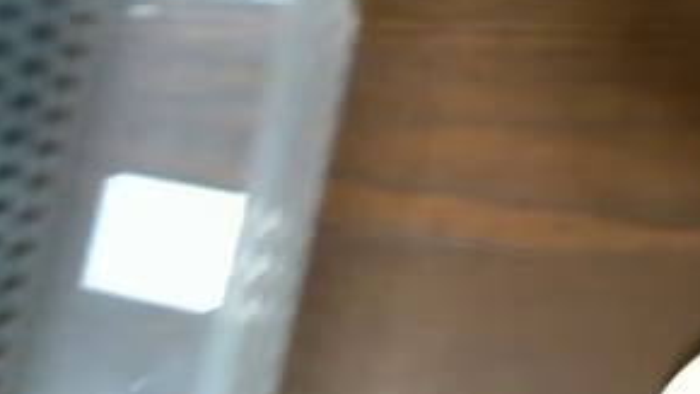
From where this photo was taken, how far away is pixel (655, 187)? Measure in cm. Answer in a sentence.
Pixel (655, 187) appears at a camera distance of 27.4 centimeters.
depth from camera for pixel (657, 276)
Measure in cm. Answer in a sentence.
Seen from the camera, pixel (657, 276) lies at a depth of 26.9 centimeters.
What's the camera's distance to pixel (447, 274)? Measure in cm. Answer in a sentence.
In this image, the depth of pixel (447, 274) is roughly 28.4 centimeters.
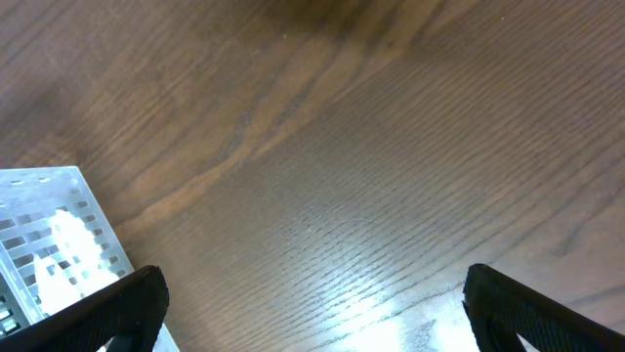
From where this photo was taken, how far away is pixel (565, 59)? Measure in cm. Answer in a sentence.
Pixel (565, 59) appears at a camera distance of 20.0 centimeters.
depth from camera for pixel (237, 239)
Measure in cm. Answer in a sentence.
Seen from the camera, pixel (237, 239) lies at a depth of 26.1 centimeters.
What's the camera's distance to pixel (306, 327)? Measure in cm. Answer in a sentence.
In this image, the depth of pixel (306, 327) is roughly 26.2 centimeters.
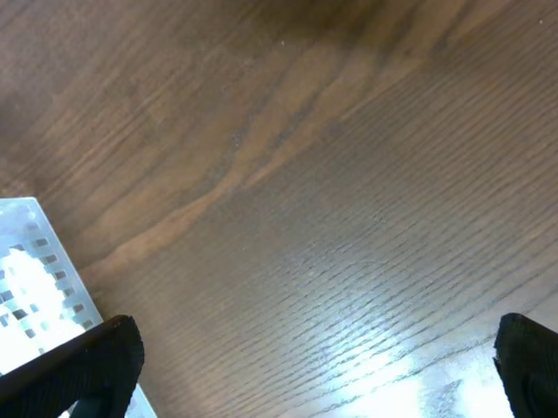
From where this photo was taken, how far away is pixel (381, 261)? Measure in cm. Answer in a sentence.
Pixel (381, 261) appears at a camera distance of 23.4 centimeters.
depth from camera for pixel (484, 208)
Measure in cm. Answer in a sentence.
Seen from the camera, pixel (484, 208) lies at a depth of 21.3 centimeters.
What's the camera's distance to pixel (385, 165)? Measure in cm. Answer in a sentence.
In this image, the depth of pixel (385, 165) is roughly 22.4 centimeters.
